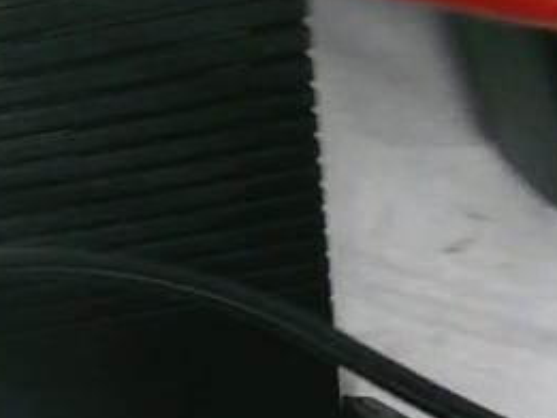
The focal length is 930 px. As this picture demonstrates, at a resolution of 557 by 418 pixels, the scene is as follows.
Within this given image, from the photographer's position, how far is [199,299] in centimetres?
11.6

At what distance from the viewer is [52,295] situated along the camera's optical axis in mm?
112

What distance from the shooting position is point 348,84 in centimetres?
13.5

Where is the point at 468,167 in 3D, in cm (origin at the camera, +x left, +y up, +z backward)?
(-2.6, 0.6, -14.2)

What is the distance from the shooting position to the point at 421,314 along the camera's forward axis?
14.9 centimetres

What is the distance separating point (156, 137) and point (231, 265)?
0.019m

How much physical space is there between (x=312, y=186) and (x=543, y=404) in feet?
0.216

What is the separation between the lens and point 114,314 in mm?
115

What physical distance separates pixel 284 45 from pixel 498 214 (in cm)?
5.2

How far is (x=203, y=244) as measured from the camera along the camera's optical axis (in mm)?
115

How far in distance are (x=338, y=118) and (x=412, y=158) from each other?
1.3 centimetres

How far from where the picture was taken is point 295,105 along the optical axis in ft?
0.368

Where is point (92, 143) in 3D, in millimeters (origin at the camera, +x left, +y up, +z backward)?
(22, 8, -107)

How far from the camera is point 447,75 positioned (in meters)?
0.136

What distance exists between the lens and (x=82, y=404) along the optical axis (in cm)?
11.8

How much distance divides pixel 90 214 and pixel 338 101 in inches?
1.67

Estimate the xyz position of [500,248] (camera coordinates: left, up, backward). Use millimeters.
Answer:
(-32, -6, -148)

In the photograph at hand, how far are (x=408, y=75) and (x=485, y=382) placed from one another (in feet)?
0.171
